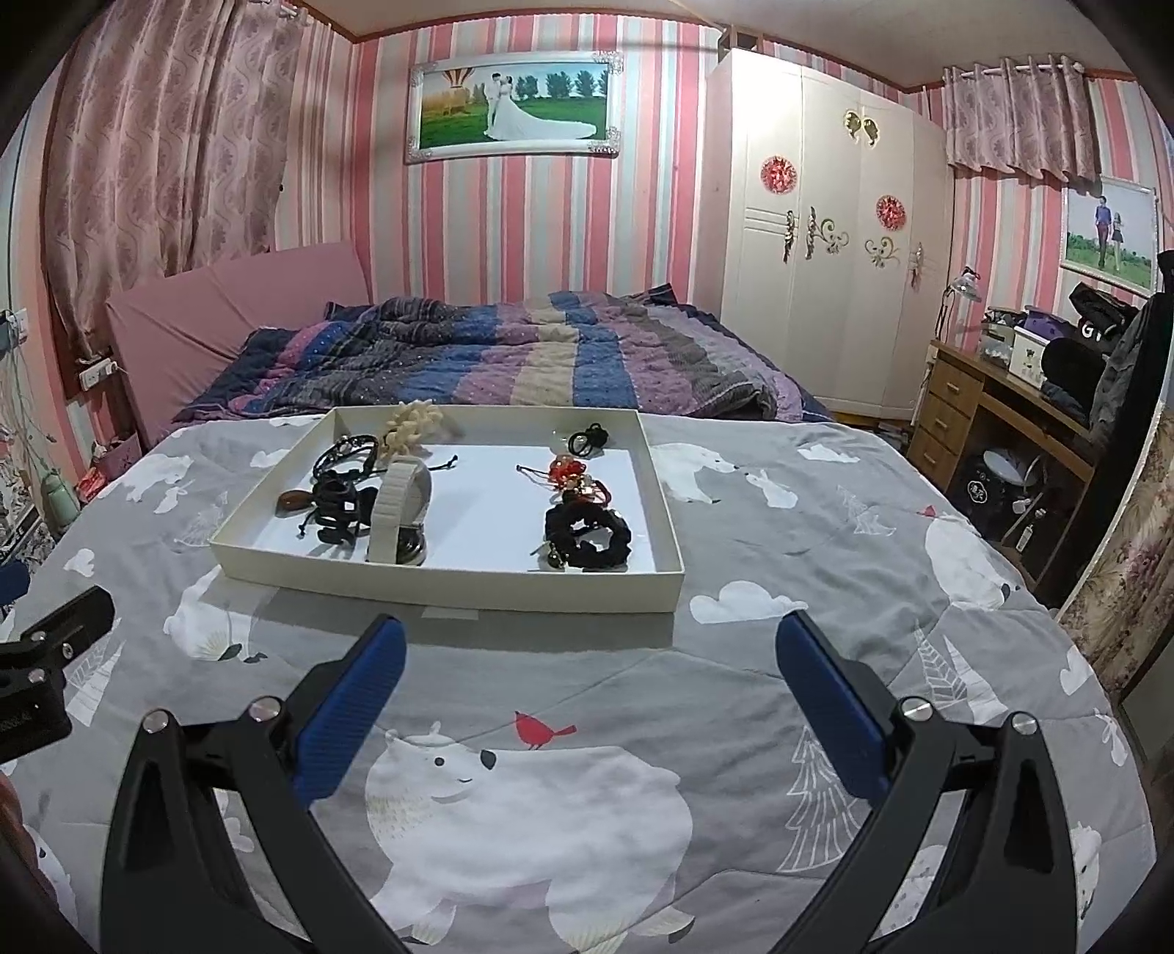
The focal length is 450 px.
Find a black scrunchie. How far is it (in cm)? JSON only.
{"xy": [572, 551], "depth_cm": 29.0}
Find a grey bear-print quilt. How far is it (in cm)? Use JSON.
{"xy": [556, 783], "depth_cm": 17.1}
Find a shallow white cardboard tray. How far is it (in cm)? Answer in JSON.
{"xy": [486, 514], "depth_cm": 34.3}
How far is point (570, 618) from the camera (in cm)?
26.1
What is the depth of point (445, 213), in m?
2.390
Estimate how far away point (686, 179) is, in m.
2.317
